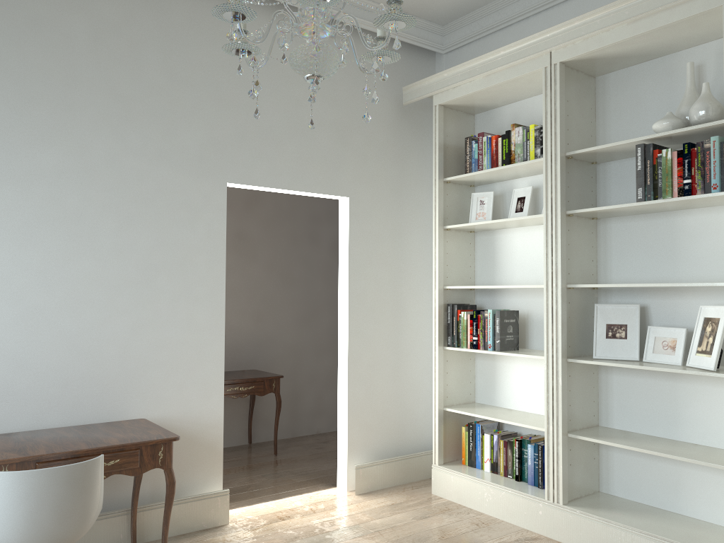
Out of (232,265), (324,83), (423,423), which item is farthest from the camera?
(232,265)

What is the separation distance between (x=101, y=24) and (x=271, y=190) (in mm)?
1332

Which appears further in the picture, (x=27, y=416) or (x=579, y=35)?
(x=579, y=35)

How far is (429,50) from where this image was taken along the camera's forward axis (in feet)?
15.8

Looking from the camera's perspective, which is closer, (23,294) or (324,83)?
(23,294)

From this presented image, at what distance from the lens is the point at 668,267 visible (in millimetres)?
3345

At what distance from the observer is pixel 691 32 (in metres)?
3.10

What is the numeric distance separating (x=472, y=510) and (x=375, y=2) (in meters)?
3.40

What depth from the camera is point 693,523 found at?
3124 mm

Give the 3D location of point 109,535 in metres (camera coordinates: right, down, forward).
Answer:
(-1.30, 1.36, 3.24)

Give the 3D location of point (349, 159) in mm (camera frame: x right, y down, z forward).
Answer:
(-85, -774, 4333)

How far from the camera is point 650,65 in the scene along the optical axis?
346 centimetres

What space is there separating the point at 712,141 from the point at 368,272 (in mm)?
2267

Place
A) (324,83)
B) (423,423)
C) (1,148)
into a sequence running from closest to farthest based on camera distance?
(1,148), (324,83), (423,423)

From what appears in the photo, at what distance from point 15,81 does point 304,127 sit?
1678mm

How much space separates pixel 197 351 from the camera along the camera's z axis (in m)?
3.64

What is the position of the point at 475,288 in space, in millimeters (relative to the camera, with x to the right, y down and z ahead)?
(726, 106, 4011)

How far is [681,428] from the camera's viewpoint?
327 centimetres

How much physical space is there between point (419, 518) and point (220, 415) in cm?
133

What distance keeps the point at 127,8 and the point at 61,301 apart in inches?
64.8

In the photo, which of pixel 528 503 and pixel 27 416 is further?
pixel 528 503

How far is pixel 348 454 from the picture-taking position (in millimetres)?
4256

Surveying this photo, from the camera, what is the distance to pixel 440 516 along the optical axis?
12.4ft
